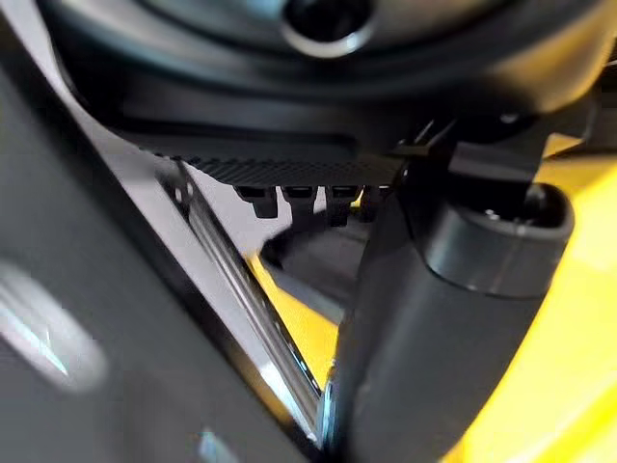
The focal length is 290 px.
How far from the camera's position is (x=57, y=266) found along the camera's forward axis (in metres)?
0.053

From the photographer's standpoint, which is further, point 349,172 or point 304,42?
point 349,172

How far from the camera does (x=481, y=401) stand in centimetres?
7.8

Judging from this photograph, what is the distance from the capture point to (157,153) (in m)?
0.068

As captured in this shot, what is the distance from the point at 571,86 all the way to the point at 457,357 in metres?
0.060

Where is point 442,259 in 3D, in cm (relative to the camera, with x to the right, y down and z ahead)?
(2.5, 0.3, 6.2)

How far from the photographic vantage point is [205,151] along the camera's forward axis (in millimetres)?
65

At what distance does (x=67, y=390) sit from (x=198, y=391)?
2.8 centimetres

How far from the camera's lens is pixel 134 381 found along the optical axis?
0.211 feet

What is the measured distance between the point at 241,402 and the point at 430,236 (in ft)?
0.188

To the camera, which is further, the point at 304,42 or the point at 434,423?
the point at 434,423

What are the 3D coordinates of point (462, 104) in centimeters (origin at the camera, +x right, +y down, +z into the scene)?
(2.6, -2.6, 5.4)

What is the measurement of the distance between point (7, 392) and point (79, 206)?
0.163 ft

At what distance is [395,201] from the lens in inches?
2.72

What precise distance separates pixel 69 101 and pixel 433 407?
0.787 feet

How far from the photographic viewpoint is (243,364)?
0.066 m

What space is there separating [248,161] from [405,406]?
7.8cm

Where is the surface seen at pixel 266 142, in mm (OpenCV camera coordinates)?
(-12, -21, 60)

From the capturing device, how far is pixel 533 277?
61 millimetres

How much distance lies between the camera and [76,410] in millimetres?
64
